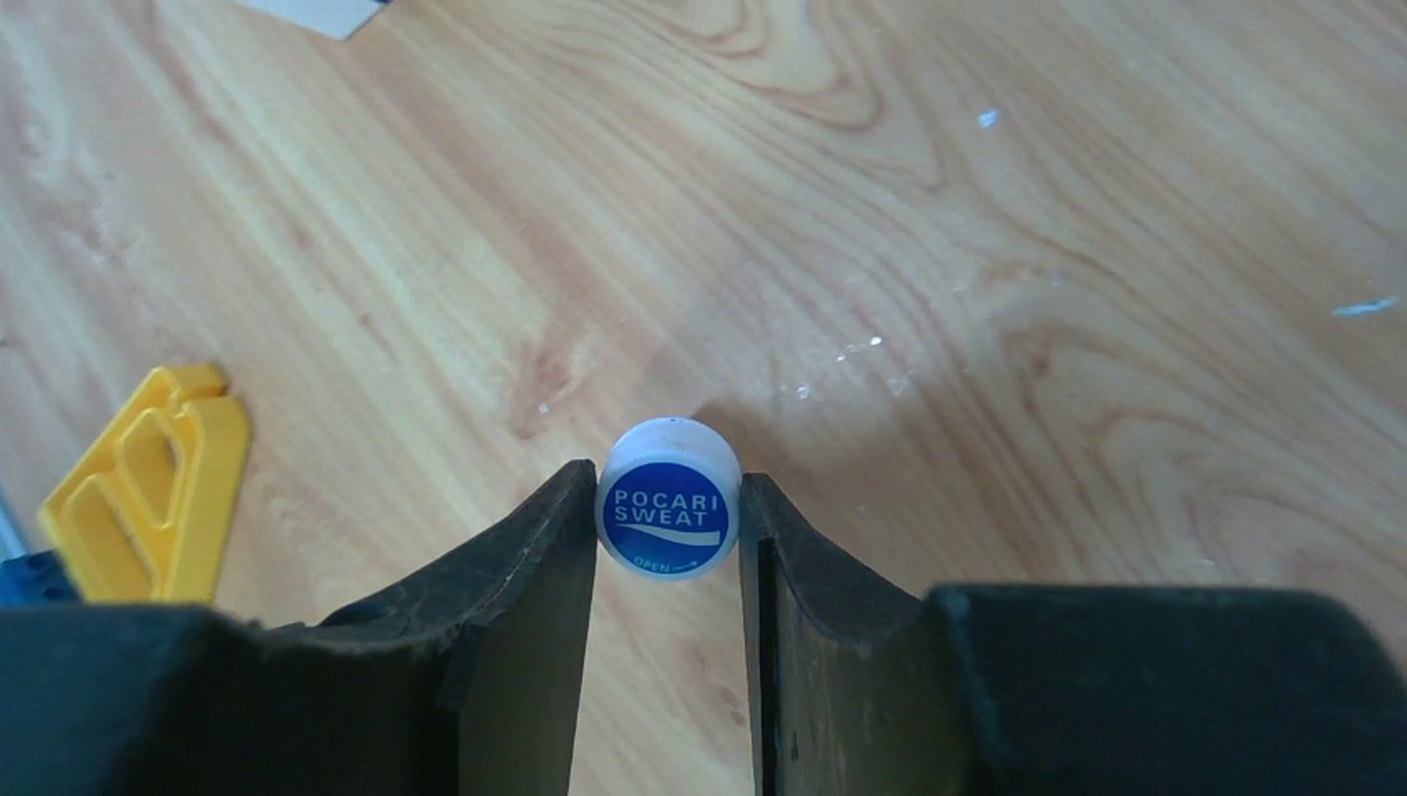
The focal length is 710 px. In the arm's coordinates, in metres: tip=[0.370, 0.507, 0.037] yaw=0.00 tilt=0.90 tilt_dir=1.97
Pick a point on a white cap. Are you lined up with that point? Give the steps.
White cap: pixel (671, 473)
Spot straight below the gripper: (668, 480)
Offset right in the image ≈ 0.007 m
Offset up in the image ≈ 0.004 m
Image right, in the arm's axes = (cos(yaw), sin(yaw)) = (cos(0.00), sin(0.00)) = (1.000, 0.000)
Image up, in the arm's axes = (-sin(yaw), cos(yaw)) = (0.000, 1.000)
Move = offset right · image right + offset up · image up = 0.007 · (1.000, 0.000) + 0.004 · (0.000, 1.000) = (0.007, 0.004) m
Target = tip + move = (0.370, 0.507) + (0.007, 0.004) = (0.377, 0.511) m
Distance to move = √(0.007² + 0.004²) = 0.008 m
Lined up (within 0.02 m)? 0.008 < 0.02, so yes
